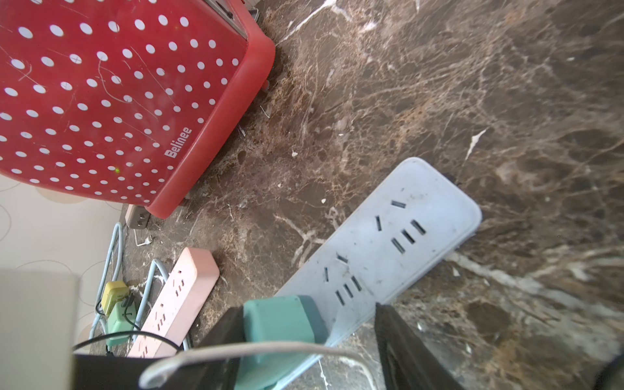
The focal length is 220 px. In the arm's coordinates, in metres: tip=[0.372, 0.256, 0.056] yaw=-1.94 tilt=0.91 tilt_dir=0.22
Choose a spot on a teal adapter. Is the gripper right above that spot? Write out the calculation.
Teal adapter: pixel (280, 320)
Going straight down, the gripper lands at: (345, 305)
Error right in the image ≈ -0.018 m
Error up in the image ≈ -0.004 m
Image right, in the arm's axes = (cos(yaw), sin(yaw)) = (cos(-1.94), sin(-1.94)) = (-0.361, -0.933)
Image up, in the arm's axes = (-sin(yaw), cos(yaw)) = (0.933, -0.361)
Move = error right × image right + error up × image up = -0.018 × (-0.361, -0.933) + (-0.004) × (0.933, -0.361) = (0.003, 0.018) m
Target = tip + move = (0.372, 0.256) + (0.003, 0.018) = (0.375, 0.274) m
Length of the move = √(0.003² + 0.018²) = 0.018 m
Lined up (within 0.02 m)? 0.018 < 0.02, so yes
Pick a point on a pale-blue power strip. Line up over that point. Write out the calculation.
Pale-blue power strip: pixel (387, 236)
Going straight down, the gripper lands at: (345, 305)
Error right in the image ≈ 0.026 m
Error up in the image ≈ 0.034 m
Image right, in the arm's axes = (cos(yaw), sin(yaw)) = (cos(-1.94), sin(-1.94)) = (-0.361, -0.933)
Image up, in the arm's axes = (-sin(yaw), cos(yaw)) = (0.933, -0.361)
Move = error right × image right + error up × image up = 0.026 × (-0.361, -0.933) + 0.034 × (0.933, -0.361) = (0.022, -0.037) m
Target = tip + move = (0.372, 0.256) + (0.022, -0.037) = (0.394, 0.219) m
Length of the move = √(0.022² + (-0.037)²) = 0.043 m
Lined up to begin with (within 0.02 m)? 0.043 ≥ 0.02, so no
